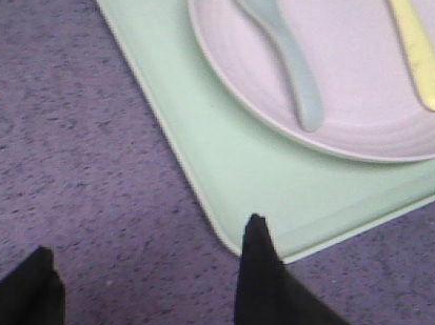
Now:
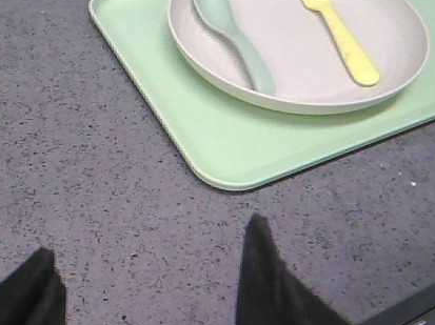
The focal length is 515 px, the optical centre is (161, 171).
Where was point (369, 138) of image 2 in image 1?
[432, 190]
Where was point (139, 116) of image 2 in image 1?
[149, 141]
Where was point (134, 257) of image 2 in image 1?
out of view
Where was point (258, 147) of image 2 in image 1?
[296, 197]
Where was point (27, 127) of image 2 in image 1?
[10, 154]
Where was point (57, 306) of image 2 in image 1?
on the gripper
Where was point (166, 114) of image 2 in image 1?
[185, 141]
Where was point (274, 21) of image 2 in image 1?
out of view
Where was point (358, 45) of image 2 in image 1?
[429, 47]
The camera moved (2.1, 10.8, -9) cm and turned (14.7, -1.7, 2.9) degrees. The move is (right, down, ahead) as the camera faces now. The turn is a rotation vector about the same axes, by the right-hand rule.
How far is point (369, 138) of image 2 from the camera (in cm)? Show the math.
In image 1: (432, 190)
Lens distortion: small
Without the rotation = (432, 190) rotated by (-14.7, 1.7, -2.9) degrees = (468, 313)
Disparity in y = 313 − 138 = 175 px
Pixels from centre = 313 − 171 = 142 px
Depth = (focal length × move down − pixels from centre × move ahead) / disparity = (515 × 10.8 − 142 × (-9)) / 175 = (5562 − (-1278)) / 175 = 6840 / 175 = 39.1 cm
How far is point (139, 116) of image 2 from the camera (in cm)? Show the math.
In image 1: (149, 141)
Lens distortion: small
Without the rotation = (149, 141) rotated by (-14.7, 1.7, -2.9) degrees = (166, 275)
Disparity in y = 275 − 116 = 159 px
Pixels from centre = 275 − 171 = 104 px
Depth = (focal length × move down − pixels from centre × move ahead) / disparity = (515 × 10.8 − 104 × (-9)) / 159 = (5562 − (-936)) / 159 = 6498 / 159 = 40.9 cm
